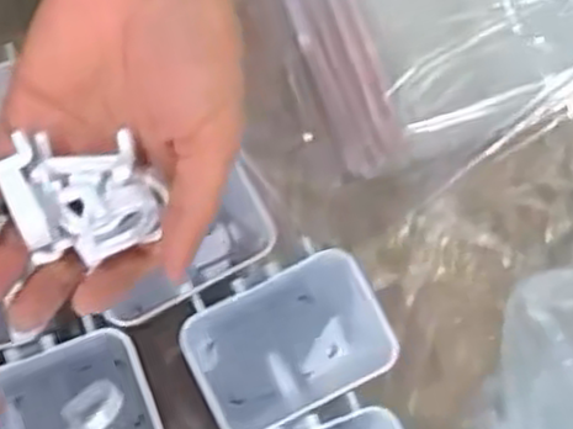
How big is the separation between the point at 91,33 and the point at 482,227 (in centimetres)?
30.7

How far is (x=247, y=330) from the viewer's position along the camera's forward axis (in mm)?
507

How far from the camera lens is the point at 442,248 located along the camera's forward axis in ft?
1.713

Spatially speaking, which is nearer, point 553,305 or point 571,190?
point 553,305

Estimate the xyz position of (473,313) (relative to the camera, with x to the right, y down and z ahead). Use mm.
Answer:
(105, 56, 513)

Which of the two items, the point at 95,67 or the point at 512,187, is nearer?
the point at 95,67

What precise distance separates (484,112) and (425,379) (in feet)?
0.539

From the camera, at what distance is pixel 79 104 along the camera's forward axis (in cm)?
29.6

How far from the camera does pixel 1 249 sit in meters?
0.300

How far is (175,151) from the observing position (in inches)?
11.54

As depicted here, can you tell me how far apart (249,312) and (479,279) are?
133 mm

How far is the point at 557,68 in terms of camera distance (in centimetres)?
55.4

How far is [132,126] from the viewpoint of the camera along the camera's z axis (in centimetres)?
29.6

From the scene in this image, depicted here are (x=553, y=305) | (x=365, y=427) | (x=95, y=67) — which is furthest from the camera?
(x=365, y=427)

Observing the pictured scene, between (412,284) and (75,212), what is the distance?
266 mm

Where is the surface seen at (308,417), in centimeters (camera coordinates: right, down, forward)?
(1.0, 9.3, 40.8)

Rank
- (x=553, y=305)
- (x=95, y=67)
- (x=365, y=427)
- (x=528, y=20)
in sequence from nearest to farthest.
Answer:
(x=95, y=67) → (x=553, y=305) → (x=365, y=427) → (x=528, y=20)

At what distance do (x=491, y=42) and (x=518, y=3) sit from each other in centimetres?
3.0

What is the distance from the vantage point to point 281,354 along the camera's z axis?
50.6 cm

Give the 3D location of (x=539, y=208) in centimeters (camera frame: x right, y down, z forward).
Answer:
(14.5, -0.3, 52.9)

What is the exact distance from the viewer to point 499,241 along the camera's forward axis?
0.523 meters

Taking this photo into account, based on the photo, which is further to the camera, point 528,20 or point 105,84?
point 528,20

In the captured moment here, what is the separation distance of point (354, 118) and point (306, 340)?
0.448ft
